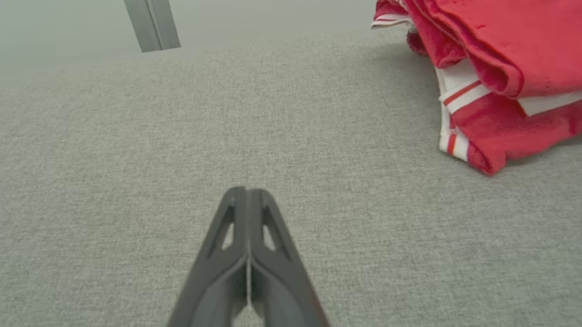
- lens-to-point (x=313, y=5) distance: 70.6 cm
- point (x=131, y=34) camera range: 69.8 cm
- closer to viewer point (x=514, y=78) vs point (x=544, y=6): point (x=514, y=78)
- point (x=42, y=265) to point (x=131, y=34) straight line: 60.4 cm
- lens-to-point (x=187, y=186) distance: 23.1 cm
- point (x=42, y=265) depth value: 19.4 cm
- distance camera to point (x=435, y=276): 18.3 cm
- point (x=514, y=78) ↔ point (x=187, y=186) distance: 17.6 cm
